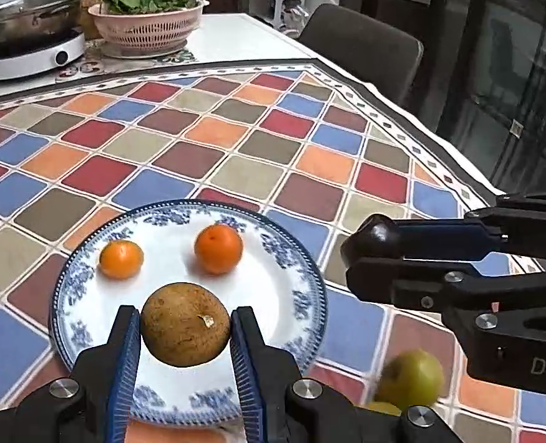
Say the depth of pixel (444, 239).
1) 3 cm
2) 2 cm
3) 16 cm
4) 7 cm
3
What's the depth to pixel (414, 176)?
1) 124 cm
2) 50 cm
3) 79 cm
2
Give me the range from the camera to pixel (121, 199).
1) 53 cm
2) 38 cm
2
Please tell me the depth of pixel (241, 242) as seen from the camera.
1) 32 cm
2) 53 cm
1
what depth is pixel (360, 131) at
1) 57 cm
2) 28 cm
3) 117 cm
4) 14 cm
1
